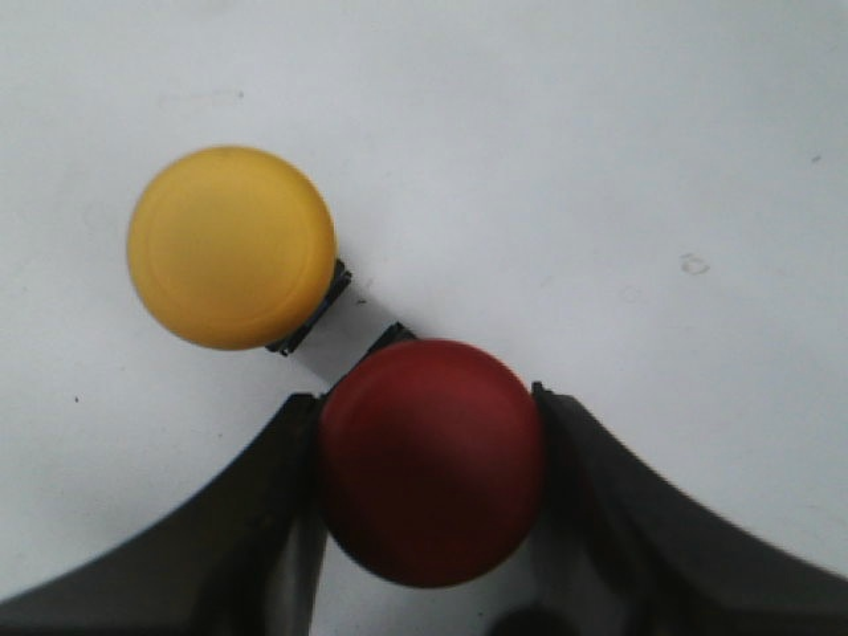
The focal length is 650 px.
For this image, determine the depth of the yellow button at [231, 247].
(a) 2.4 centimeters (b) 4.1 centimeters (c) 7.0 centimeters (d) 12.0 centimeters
d
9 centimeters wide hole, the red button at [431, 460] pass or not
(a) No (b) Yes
b
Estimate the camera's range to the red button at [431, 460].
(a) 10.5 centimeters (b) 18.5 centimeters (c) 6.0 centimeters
a
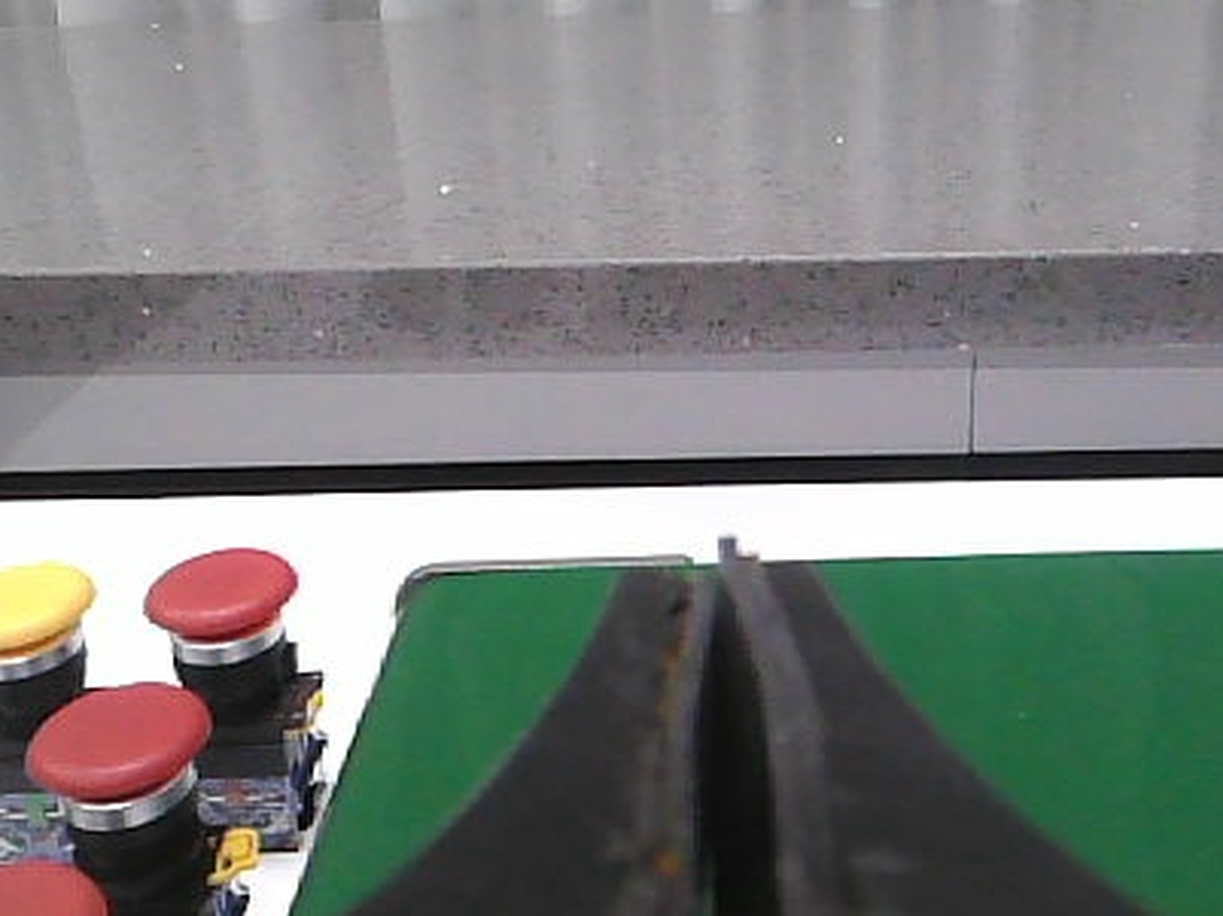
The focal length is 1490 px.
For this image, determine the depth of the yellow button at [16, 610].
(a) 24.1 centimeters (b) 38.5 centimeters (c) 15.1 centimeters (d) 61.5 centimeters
b
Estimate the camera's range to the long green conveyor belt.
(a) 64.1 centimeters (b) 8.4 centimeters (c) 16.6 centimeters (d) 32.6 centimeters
d
